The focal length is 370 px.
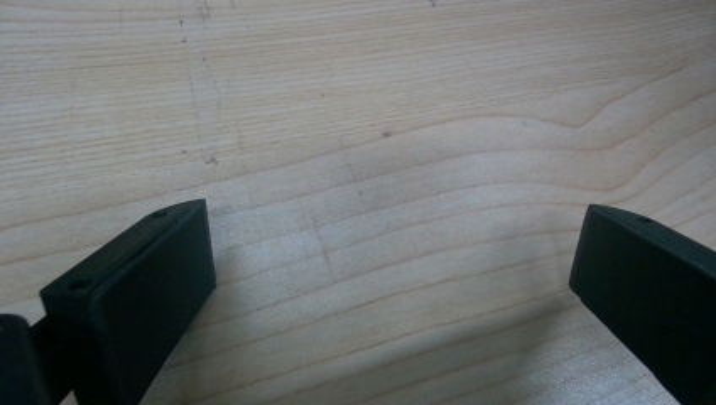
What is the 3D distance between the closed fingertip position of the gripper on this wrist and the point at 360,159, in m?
0.023

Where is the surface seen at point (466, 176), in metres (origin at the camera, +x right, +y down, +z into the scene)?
(0.034, -0.008, 0.116)

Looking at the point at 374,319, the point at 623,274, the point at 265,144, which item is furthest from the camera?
the point at 265,144

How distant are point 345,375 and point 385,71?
0.330ft

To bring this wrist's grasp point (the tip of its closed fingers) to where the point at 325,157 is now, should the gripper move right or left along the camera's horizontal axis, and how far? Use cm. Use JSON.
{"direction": "left", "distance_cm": 2.0}

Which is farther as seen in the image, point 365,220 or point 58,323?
point 365,220

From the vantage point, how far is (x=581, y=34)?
0.147 metres

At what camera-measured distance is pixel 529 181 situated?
117 millimetres

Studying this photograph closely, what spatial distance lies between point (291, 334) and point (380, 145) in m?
0.063

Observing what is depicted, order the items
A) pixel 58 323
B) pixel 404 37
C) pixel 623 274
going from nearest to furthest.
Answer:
pixel 58 323, pixel 623 274, pixel 404 37

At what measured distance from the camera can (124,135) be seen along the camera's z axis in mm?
115

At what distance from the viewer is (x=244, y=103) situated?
0.403ft

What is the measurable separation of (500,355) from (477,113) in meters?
0.078

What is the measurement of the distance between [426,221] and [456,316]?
0.028 meters

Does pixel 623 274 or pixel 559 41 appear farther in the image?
pixel 559 41

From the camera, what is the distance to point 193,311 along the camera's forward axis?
8.0cm

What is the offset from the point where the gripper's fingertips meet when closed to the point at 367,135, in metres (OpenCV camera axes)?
(-0.007, -0.029, 0.007)

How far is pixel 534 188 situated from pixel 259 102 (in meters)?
0.094

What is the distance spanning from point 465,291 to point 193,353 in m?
0.072

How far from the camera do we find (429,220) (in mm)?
109

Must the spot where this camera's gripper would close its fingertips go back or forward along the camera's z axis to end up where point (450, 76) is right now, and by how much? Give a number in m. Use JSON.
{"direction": "forward", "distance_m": 0.020}

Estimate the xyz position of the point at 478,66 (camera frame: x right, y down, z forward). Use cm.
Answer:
(4.5, -5.1, 13.6)

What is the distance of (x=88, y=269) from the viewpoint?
0.194ft

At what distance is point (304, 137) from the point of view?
11.9cm

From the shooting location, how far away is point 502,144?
0.122 meters

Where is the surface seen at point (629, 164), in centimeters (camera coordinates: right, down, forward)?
(9.1, -1.3, 12.2)

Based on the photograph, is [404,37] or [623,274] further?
[404,37]
